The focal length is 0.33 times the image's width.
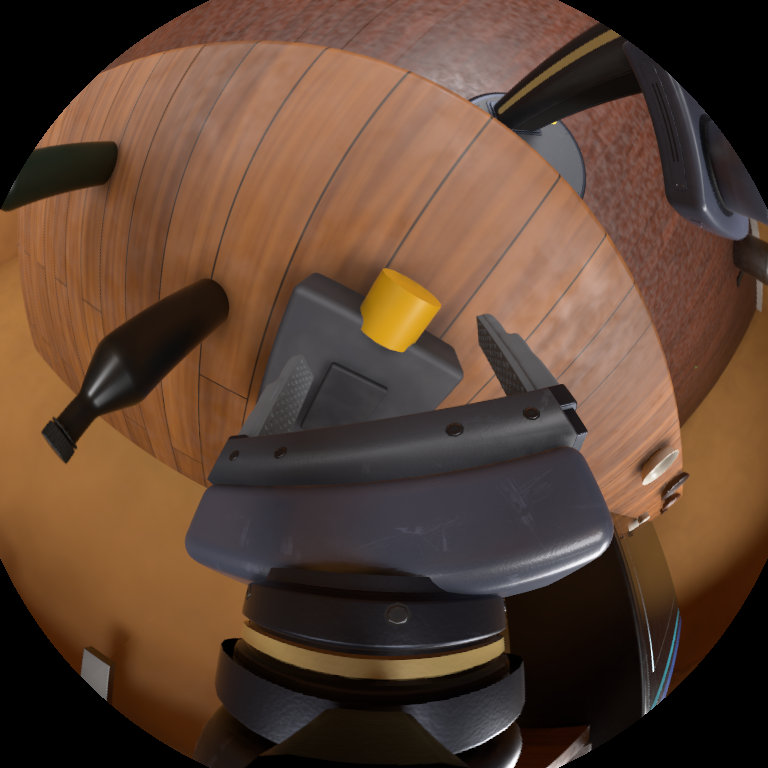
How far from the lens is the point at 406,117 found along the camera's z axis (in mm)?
136

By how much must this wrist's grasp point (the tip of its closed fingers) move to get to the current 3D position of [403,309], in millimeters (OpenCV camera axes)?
(12, -35, 35)

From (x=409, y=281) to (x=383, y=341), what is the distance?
63 millimetres

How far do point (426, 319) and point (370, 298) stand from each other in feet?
0.161

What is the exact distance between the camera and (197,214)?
18.3 cm

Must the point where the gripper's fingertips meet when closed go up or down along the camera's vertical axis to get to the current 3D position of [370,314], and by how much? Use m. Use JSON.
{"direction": "up", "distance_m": 0.034}

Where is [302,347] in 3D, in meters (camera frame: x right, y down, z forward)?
(-0.075, -0.033, 0.223)

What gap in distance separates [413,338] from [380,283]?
0.054 meters

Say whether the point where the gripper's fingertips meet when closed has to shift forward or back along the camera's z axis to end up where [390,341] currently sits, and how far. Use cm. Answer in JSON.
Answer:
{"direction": "forward", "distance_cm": 5.2}

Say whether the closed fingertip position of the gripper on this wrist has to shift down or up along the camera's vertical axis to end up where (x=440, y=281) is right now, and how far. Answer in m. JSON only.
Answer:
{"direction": "up", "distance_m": 0.080}

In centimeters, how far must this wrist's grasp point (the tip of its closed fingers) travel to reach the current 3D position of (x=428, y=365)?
8.5

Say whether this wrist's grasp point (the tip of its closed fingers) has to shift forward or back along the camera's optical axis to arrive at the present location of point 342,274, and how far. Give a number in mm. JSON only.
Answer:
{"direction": "forward", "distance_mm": 80}

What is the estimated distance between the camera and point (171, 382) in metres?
0.327

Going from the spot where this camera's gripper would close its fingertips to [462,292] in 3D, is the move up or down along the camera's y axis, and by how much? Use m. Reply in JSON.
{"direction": "up", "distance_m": 0.071}

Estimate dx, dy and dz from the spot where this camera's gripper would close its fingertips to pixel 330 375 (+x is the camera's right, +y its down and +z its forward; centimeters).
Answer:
(-5.2, 1.4, 7.6)

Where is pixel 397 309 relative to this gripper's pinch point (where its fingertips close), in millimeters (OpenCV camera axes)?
(7, -35, 35)

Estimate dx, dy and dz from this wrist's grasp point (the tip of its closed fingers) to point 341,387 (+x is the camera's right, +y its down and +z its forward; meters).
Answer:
(-0.043, 0.026, 0.084)

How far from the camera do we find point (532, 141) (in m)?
0.480

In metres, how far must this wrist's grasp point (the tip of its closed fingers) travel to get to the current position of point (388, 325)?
0.050

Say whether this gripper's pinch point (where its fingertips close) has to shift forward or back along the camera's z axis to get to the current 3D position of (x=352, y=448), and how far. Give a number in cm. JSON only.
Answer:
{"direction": "back", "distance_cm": 9.0}
